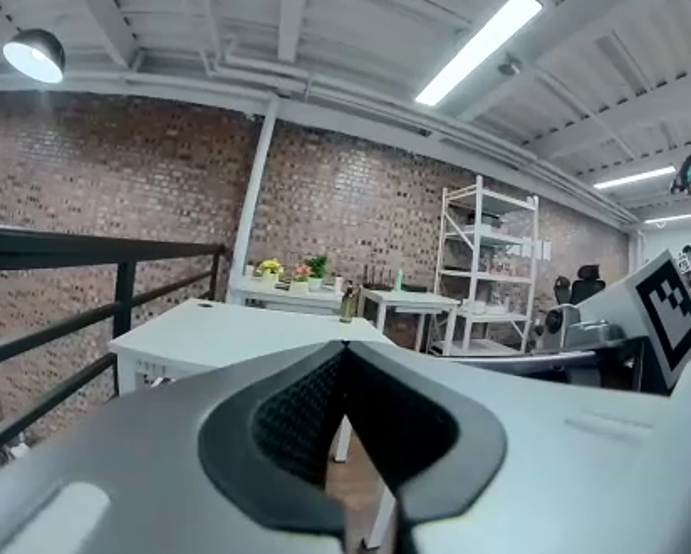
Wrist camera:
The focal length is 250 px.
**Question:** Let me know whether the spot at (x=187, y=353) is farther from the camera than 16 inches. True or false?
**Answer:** true

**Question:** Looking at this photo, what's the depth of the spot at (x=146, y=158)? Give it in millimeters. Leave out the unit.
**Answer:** 1913

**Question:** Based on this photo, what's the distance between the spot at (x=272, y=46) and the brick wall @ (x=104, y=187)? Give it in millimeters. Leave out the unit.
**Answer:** 2190

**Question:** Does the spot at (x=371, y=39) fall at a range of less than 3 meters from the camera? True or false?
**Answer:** true

